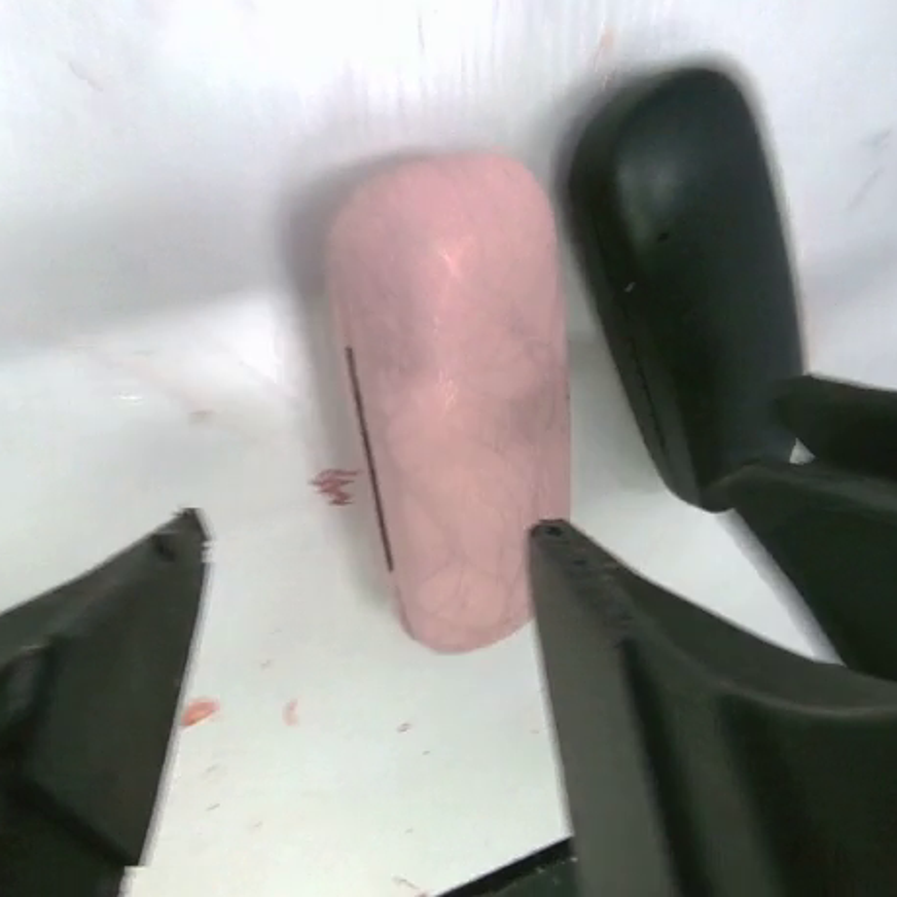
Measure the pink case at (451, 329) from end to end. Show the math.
Actual size ≈ 14.9 cm
Edge pixels: (429, 160), (492, 641)
Size in the image = √((492 − 429)² + (641 − 160)²) = 485 px
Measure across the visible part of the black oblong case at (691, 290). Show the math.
Actual size ≈ 6.7 cm
Edge pixels: (598, 314), (789, 266)
Size in the image = √((789 − 598)² + (314 − 266)²) = 197 px
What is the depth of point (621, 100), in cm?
21.6
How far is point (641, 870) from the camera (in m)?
0.084
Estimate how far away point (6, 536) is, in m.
0.211
